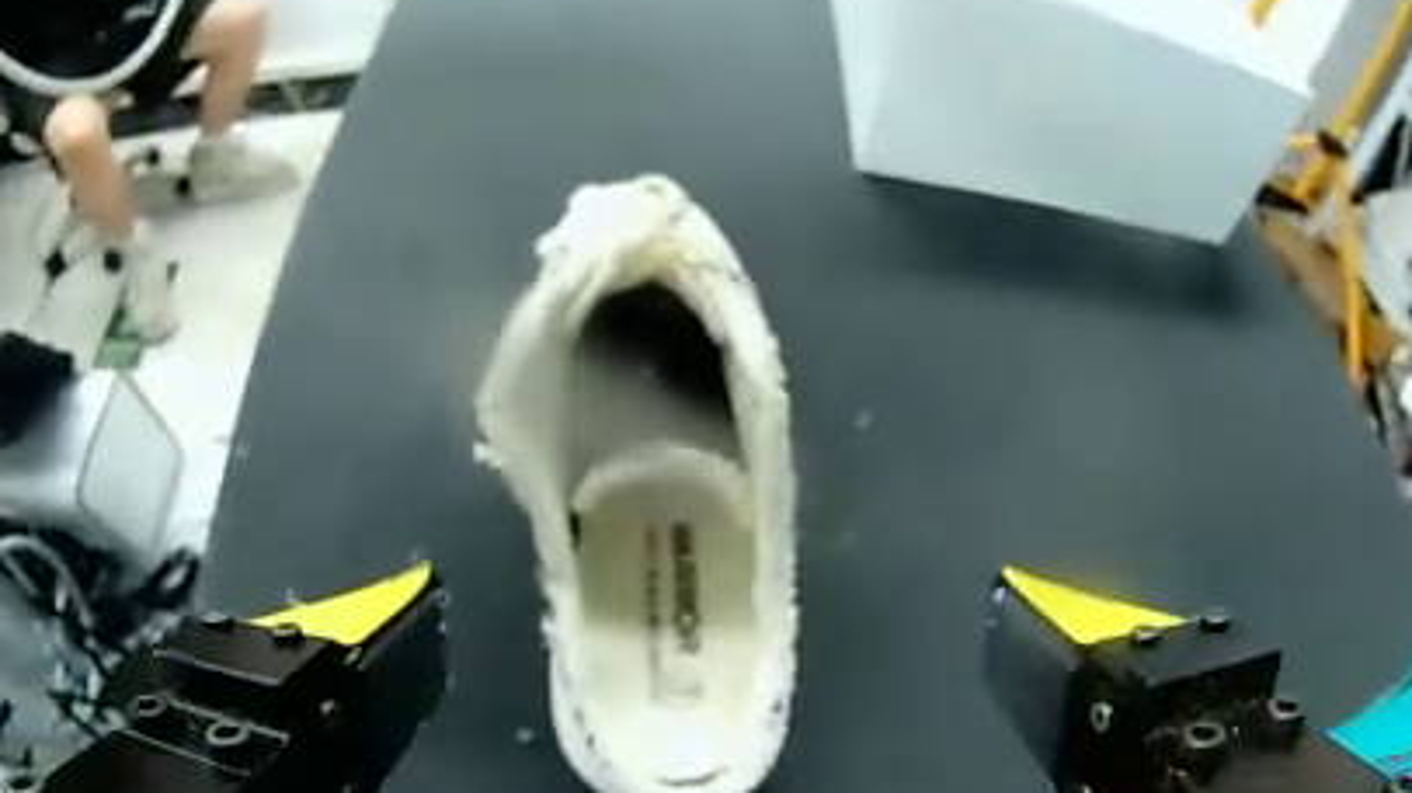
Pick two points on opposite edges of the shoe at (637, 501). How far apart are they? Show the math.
Real span ≈ 7.6 cm
Opposite edges: (525, 513), (792, 486)
Span in pixels = √((792 − 525)² + (513 − 486)²) = 268 px
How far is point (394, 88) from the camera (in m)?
0.458
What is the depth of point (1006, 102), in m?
0.392
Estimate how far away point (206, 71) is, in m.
1.149
